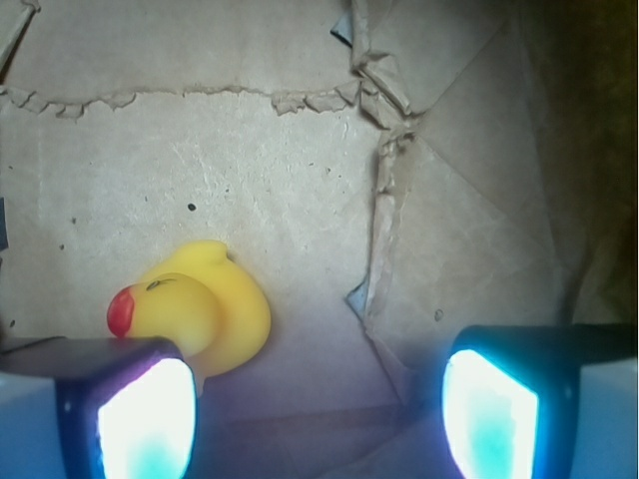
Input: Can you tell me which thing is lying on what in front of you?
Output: A yellow rubber duck is lying on a worn, creased surface that looks like brown cardboard.
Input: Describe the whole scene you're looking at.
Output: I'm looking at a worn, brownish surface like cardboard, with torn edges, creases and a few dark specks. A yellow rubber duck with a red beak lies on it toward the lower left, partly hidden by one of my gripper fingers. Both fingers show at the bottom of the view with bright bluish-white glowing patches, and the right side of the scene is darker.
Input: Please compute the straight-line distance between the yellow duck seen at x=206, y=309 and pixel x=214, y=185. A rough figure will do.
Output: 0.03 m
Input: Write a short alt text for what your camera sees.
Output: A yellow rubber duck with a red beak lies on torn, brownish cardboard-like material, with two glowing gripper fingers at the bottom of the view.
